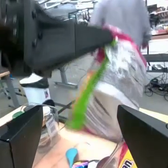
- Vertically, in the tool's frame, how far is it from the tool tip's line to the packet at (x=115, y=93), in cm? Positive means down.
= -0.7
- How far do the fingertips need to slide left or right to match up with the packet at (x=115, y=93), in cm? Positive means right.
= 3.1
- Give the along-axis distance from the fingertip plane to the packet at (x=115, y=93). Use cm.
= 1.6
